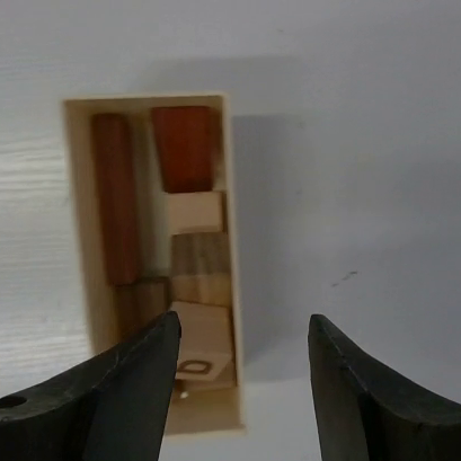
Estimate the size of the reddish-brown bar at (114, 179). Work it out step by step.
True size ≈ 8.6 cm
Edges: (109, 114), (123, 282)
Apparent size = √((123 − 109)² + (282 − 114)²) = 169 px
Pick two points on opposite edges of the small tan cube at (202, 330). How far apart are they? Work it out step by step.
True size ≈ 3.9 cm
Edges: (200, 304), (206, 380)
Apparent size = √((206 − 200)² + (380 − 304)²) = 76 px
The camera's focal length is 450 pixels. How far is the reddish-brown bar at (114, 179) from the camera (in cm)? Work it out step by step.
Distance from the camera = focal length × true size / apparent size = 450 × 8.6 / 169 = 22.9 cm
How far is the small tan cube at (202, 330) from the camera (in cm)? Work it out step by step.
Distance from the camera = focal length × true size / apparent size = 450 × 3.9 / 76 = 23.1 cm
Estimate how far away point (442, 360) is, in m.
0.31
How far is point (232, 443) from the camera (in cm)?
30.4
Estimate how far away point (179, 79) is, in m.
0.25
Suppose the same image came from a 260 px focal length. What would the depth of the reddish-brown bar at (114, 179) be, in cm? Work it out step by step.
Distance from the camera = focal length × true size / apparent size = 260 × 8.6 / 169 = 13.2 cm
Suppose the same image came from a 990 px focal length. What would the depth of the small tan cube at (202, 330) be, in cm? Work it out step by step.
Distance from the camera = focal length × true size / apparent size = 990 × 3.9 / 76 = 50.8 cm
